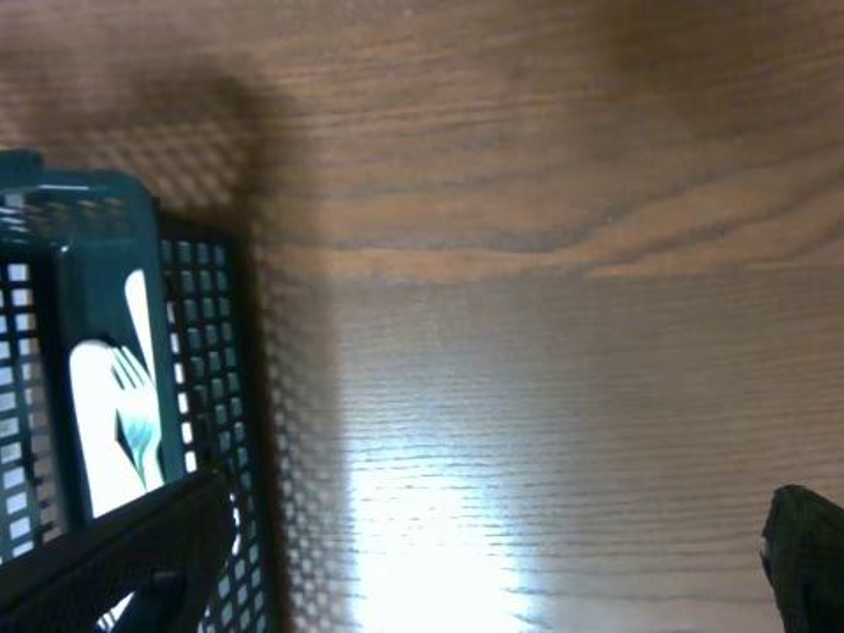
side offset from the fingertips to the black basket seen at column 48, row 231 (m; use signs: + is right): -0.213
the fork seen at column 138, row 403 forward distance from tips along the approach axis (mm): 173
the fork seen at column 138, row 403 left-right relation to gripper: left
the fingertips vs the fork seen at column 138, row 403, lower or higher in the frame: lower
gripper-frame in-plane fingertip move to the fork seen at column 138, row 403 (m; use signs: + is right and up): (-0.184, -0.092)
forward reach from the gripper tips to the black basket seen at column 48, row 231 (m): 0.187
